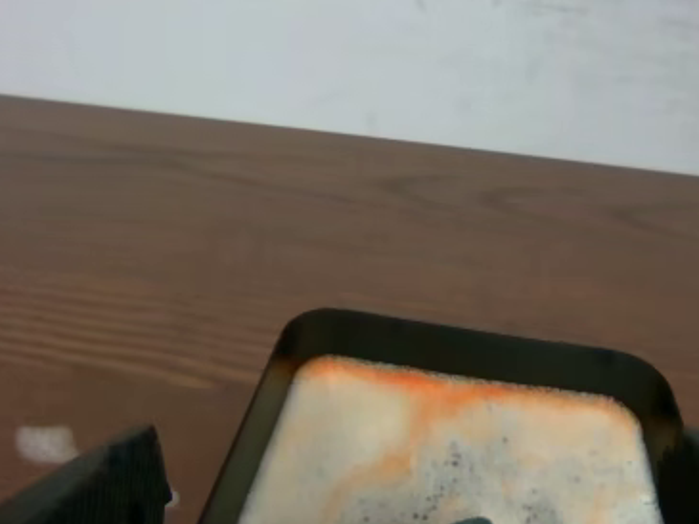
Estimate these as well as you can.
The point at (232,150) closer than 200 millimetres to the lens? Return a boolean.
false
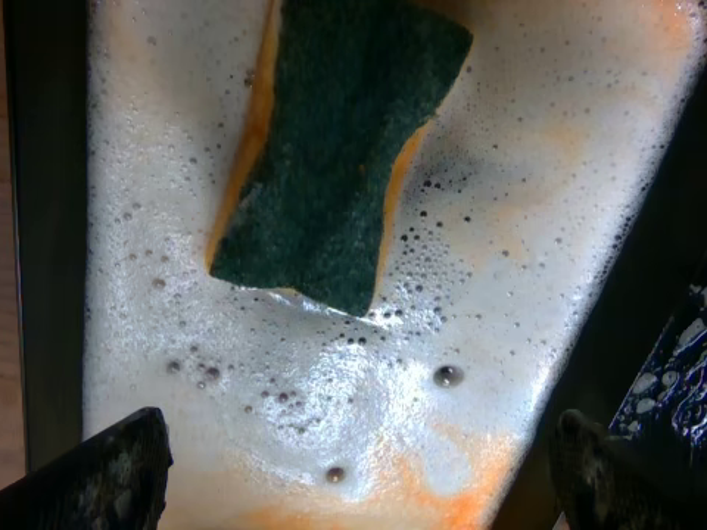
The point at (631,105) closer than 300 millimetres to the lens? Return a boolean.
true
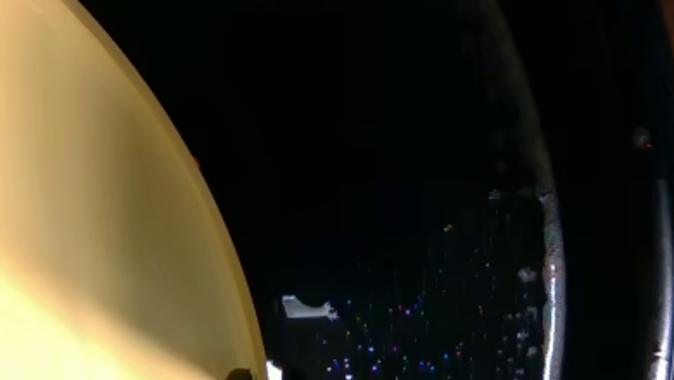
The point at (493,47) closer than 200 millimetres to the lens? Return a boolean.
true
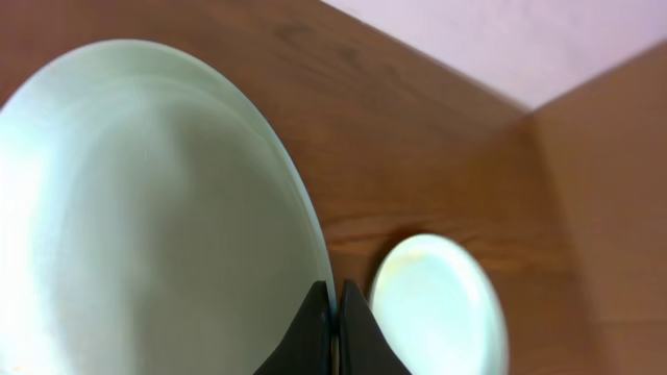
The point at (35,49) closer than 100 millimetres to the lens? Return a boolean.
false
